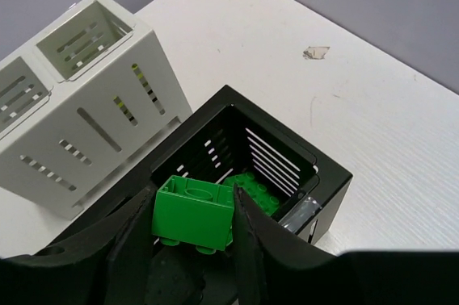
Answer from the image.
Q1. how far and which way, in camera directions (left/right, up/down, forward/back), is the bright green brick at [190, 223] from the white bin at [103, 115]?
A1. 91 millimeters right / 67 millimeters down / 170 millimeters back

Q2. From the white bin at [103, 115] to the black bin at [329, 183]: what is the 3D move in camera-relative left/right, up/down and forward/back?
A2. 167 millimeters right / 55 millimeters down / 118 millimeters back

